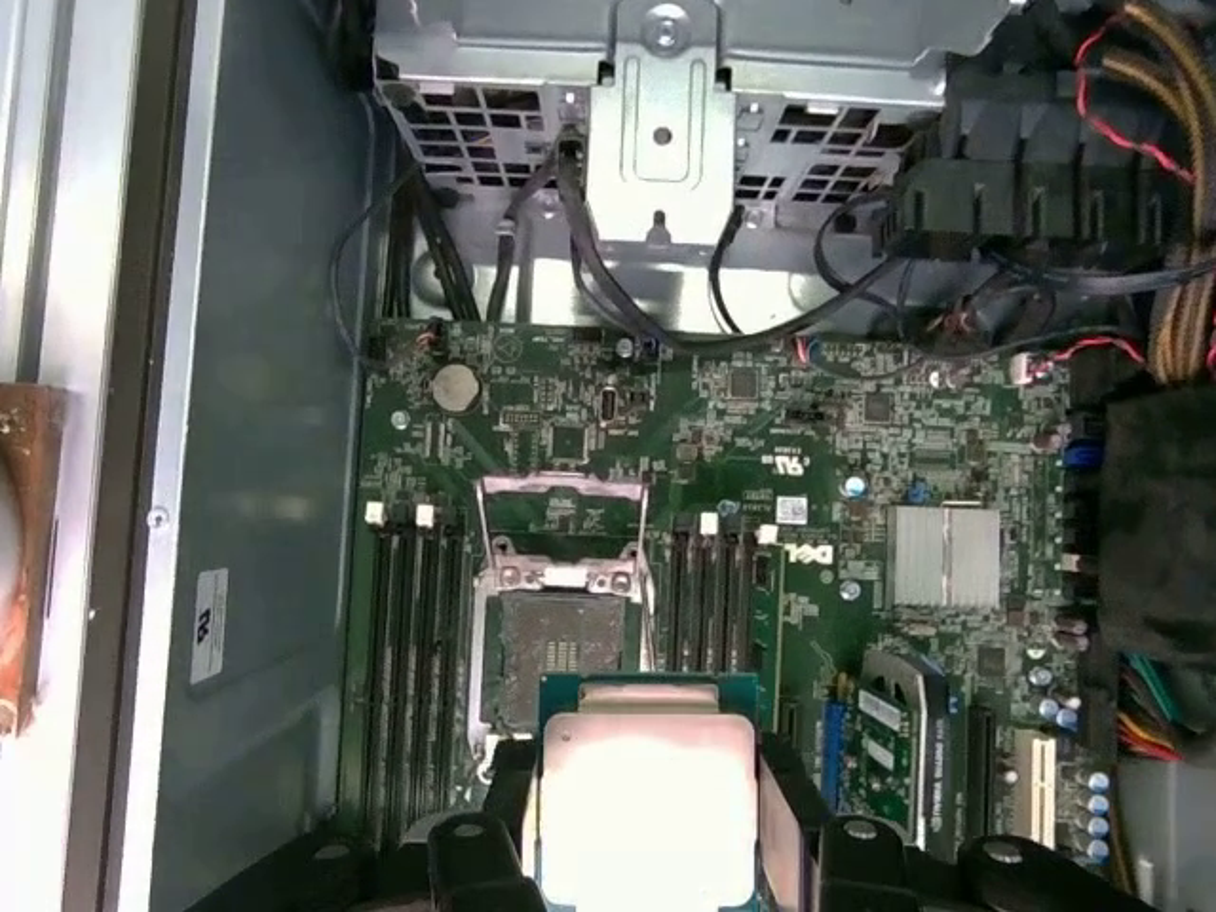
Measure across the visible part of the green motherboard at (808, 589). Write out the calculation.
Real size ≈ 29.9 cm
Edges: (353, 579), (1058, 596)
Apparent size = sqrt((1058 - 353)^2 + (596 - 579)^2) = 705 px
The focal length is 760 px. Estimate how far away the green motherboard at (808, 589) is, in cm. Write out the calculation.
Depth = focal length * real size / apparent size = 760 * 29.9 / 705 = 32.2 cm
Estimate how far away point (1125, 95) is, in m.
0.248
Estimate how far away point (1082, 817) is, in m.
0.310
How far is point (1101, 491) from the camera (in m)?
0.296
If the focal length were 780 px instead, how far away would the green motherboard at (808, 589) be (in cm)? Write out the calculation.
Depth = focal length * real size / apparent size = 780 * 29.9 / 705 = 33.1 cm
